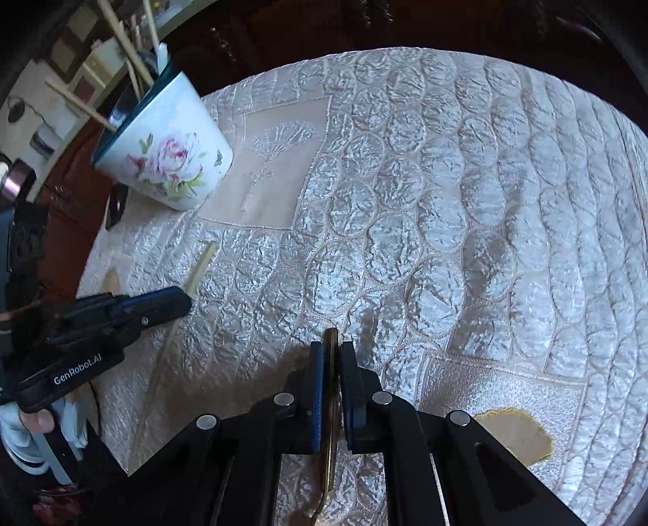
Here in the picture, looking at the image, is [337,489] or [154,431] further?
[154,431]

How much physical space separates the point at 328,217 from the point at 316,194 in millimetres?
24

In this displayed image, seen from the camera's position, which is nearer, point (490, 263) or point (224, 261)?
point (490, 263)

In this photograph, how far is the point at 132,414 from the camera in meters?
0.162

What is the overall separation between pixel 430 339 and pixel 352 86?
0.681 ft

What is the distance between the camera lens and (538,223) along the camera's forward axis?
0.367ft

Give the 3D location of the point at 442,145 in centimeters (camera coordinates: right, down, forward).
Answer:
(8.2, -10.0, 14.6)

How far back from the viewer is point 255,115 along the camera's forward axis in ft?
0.686

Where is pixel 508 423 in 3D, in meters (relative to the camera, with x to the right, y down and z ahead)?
(0.089, 0.069, 0.086)

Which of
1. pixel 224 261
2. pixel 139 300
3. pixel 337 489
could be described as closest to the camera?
pixel 337 489

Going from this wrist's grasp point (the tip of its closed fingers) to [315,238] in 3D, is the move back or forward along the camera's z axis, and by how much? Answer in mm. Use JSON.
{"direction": "forward", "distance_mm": 29}

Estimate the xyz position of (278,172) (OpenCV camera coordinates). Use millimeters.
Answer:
(-41, -92, 189)

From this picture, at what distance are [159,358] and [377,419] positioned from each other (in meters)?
0.185

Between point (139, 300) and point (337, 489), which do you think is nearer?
point (337, 489)

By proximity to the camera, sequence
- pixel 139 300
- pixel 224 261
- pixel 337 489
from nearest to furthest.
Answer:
1. pixel 337 489
2. pixel 139 300
3. pixel 224 261

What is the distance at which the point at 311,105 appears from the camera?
0.185m

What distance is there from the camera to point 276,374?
136mm

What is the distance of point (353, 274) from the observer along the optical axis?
0.143 meters

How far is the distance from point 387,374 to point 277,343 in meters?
0.065

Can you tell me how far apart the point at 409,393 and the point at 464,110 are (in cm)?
19.8

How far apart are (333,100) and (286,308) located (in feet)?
0.592

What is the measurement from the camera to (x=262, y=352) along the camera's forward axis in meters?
0.142

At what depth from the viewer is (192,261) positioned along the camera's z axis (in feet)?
0.617

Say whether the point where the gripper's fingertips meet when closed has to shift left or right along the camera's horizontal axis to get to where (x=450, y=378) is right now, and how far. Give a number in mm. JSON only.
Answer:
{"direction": "right", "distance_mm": 58}

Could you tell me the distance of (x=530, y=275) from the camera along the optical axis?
10.7cm

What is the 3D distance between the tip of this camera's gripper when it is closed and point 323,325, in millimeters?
16

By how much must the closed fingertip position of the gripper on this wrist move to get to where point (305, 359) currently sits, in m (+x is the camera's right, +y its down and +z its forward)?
(-0.014, 0.005, 0.005)
